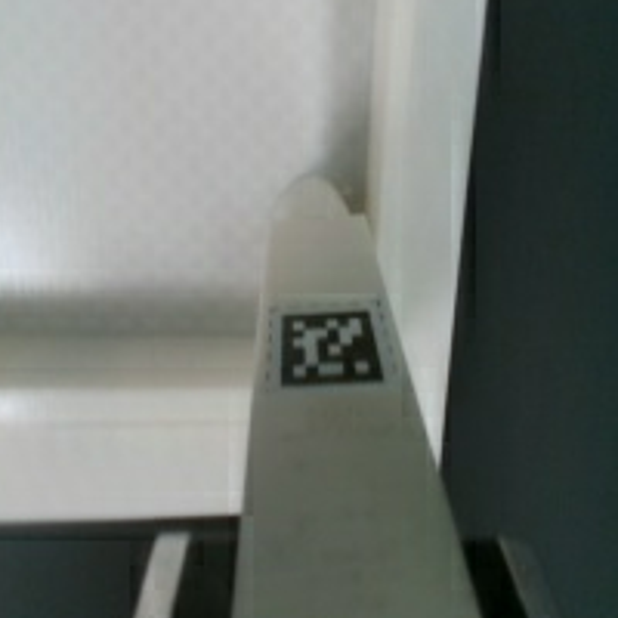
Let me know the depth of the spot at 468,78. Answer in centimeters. 14.5 centimeters.
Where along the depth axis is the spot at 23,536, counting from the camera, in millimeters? 200 millimeters.
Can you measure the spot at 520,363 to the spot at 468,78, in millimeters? 83 millimeters.
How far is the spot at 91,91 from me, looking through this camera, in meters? 0.164 meters.
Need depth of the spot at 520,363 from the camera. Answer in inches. 7.8 inches.
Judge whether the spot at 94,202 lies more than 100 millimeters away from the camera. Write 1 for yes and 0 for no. 1
